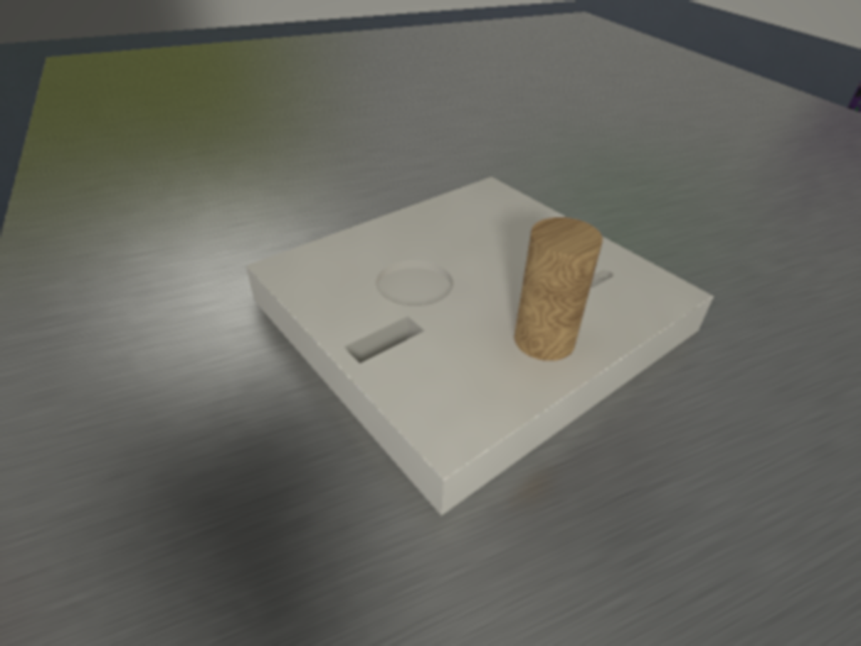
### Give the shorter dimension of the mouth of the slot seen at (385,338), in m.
0.016 m

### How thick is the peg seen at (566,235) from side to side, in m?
0.034 m

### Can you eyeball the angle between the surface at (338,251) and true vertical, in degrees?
90 degrees

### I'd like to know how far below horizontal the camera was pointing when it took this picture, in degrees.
41 degrees

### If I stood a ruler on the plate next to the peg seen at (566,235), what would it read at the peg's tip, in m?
0.068 m

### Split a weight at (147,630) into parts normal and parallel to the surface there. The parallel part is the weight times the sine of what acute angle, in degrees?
0 degrees

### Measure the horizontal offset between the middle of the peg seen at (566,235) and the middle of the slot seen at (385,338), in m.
0.089 m

